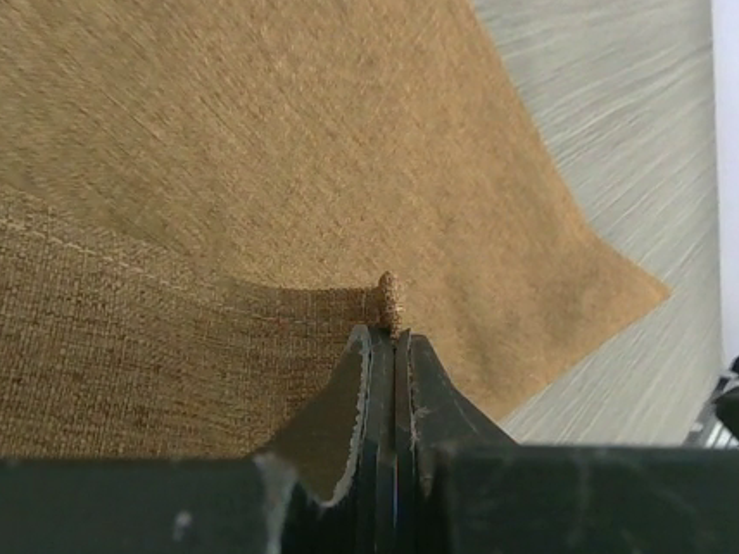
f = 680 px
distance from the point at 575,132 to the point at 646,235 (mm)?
126

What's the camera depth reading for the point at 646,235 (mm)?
436

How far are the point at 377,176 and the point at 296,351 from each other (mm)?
73

